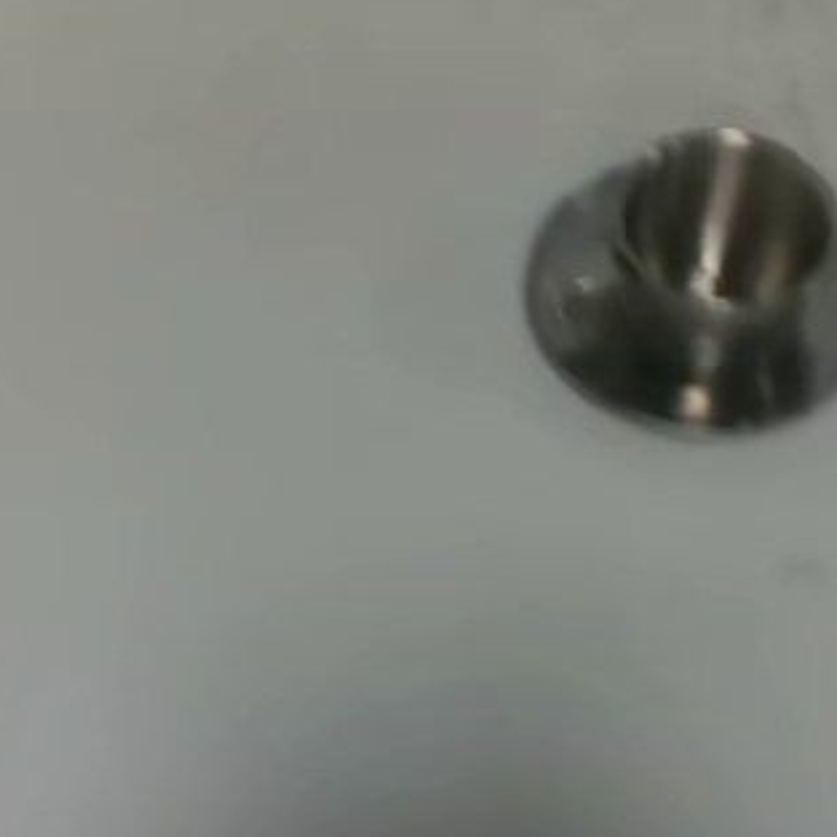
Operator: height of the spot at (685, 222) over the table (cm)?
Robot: Around 2.3 cm
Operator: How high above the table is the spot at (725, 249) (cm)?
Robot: Around 1.8 cm
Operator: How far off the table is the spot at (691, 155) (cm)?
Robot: Around 3.6 cm
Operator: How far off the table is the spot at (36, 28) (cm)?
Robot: Around 0.0 cm
